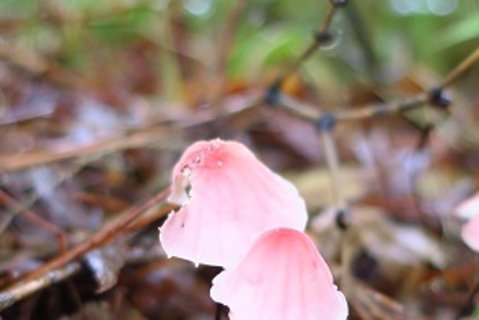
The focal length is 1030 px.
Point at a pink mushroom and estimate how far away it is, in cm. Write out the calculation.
Position in the image: (225, 203)
Edge pixels: (160, 227), (289, 182)
Size in pixels = sqrt((289 - 160)^2 + (227 - 182)^2) = 137 px
True size ≈ 2.0 cm
Distance from the camera = focal length * true size / size in pixels = 1030 * 2.0 / 137 = 15.0 cm
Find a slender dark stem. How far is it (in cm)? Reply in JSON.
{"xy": [463, 309], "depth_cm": 18.0}
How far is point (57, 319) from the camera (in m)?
0.165
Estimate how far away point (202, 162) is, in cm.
14.8
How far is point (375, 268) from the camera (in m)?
0.209
